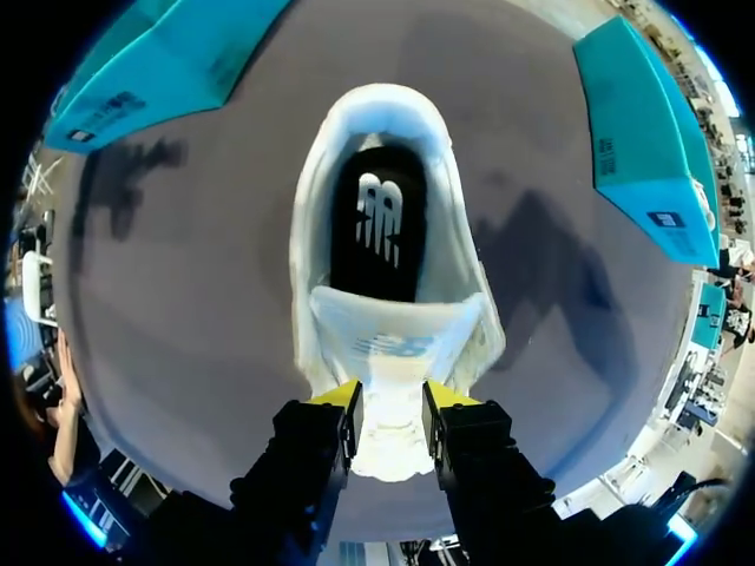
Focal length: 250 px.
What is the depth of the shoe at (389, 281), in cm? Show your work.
Actual span: about 9.1 cm
Opposite edges: (293, 308), (477, 257)
Span in pixels = sqrt((477 - 293)^2 + (308 - 257)^2) = 191 px
Distance = focal length * actual span / span in pixels = 250 * 9.1 / 191 = 11.9 cm
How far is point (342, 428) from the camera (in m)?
0.077
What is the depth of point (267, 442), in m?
0.214
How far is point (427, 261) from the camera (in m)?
0.148
